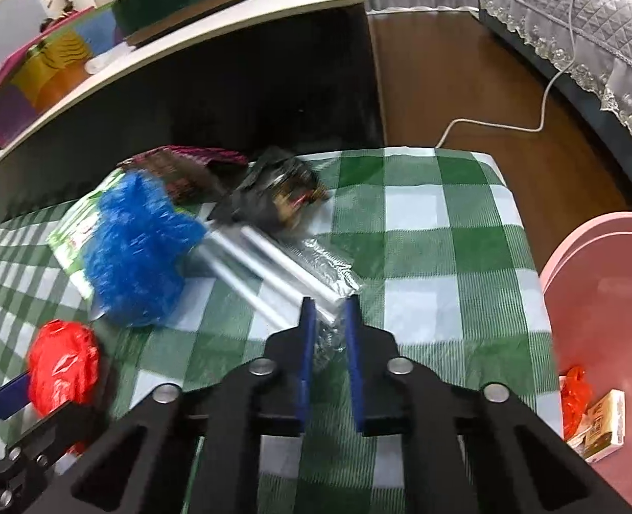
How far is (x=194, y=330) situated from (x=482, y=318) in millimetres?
132

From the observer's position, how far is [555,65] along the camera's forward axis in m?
0.539

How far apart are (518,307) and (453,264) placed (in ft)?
0.119

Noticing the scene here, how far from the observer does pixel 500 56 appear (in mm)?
874

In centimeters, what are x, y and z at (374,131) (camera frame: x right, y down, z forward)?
(3.7, -8.0, 18.6)

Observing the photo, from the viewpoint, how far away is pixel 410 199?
15.9cm

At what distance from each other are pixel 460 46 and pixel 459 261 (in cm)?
132.1

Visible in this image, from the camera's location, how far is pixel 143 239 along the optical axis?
12.5cm

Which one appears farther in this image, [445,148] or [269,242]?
[445,148]

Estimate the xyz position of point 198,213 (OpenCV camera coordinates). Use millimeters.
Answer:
(-77, -27, 195)

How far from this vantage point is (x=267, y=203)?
0.507ft

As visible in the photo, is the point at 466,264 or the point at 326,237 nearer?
the point at 466,264

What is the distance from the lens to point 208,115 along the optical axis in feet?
0.598

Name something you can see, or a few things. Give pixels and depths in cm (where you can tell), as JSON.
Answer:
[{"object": "black wrapper", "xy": [273, 192], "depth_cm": 15.4}, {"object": "small box", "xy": [603, 425]}, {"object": "grey sofa", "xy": [610, 34]}, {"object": "red scrap", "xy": [572, 399], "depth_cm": 23.7}, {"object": "white cable", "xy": [498, 126]}, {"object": "blue plastic bag", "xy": [140, 253], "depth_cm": 12.5}]

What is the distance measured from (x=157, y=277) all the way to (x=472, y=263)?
14.7 cm

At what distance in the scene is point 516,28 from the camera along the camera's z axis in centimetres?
69.9

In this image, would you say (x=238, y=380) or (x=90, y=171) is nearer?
(x=238, y=380)

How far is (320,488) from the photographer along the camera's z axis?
0.306 feet
